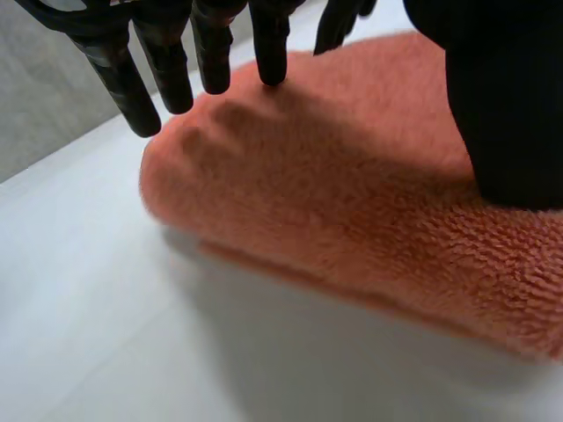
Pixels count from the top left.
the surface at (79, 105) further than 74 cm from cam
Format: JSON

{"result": false}

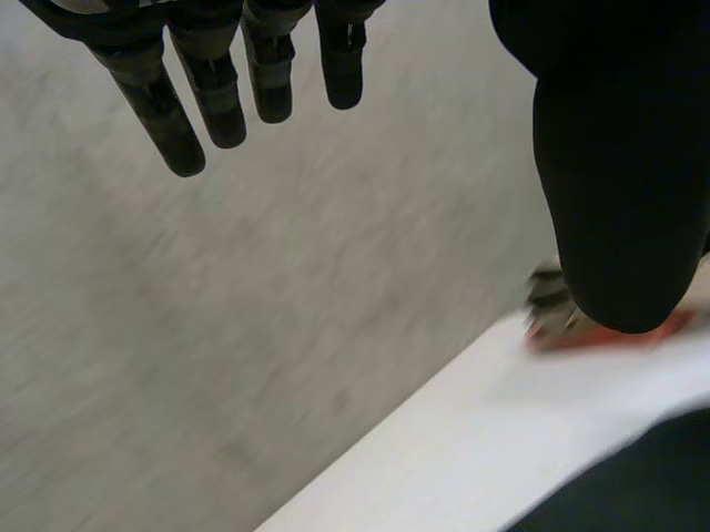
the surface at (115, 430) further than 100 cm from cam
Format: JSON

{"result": false}

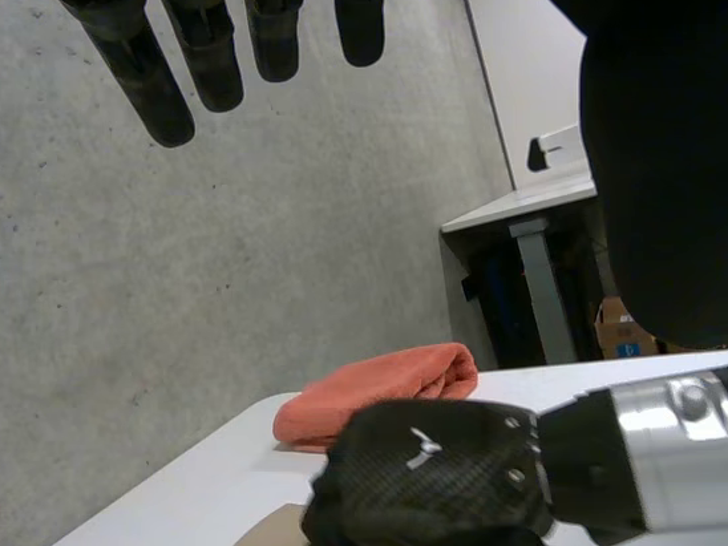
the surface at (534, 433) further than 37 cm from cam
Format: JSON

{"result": false}

